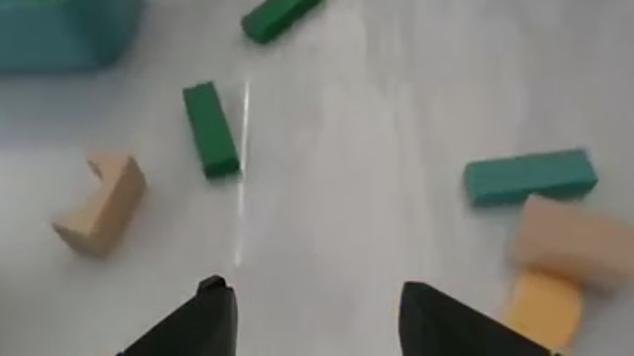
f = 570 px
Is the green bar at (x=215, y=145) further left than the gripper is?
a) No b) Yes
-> b
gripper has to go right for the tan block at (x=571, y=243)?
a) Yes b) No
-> a
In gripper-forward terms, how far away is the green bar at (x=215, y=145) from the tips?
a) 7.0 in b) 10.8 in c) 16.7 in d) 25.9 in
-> b
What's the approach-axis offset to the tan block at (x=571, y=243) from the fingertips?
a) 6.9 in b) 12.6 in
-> a
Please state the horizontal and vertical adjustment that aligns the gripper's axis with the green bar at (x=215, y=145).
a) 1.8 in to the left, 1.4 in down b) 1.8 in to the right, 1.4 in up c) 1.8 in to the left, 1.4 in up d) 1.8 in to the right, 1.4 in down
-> a
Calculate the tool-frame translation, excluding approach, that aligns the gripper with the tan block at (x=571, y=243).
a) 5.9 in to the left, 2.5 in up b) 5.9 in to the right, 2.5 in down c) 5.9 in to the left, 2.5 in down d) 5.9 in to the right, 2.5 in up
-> b
